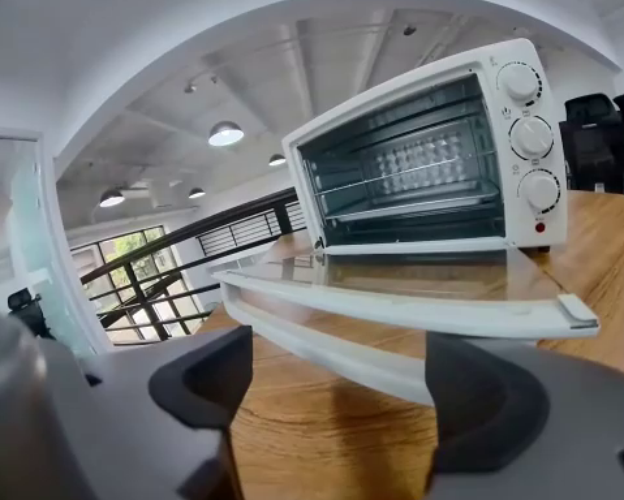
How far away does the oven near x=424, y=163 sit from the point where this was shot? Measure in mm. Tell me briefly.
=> 402 millimetres, roughly.
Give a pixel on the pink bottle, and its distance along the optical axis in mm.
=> I don't see the pink bottle anywhere in the frame.
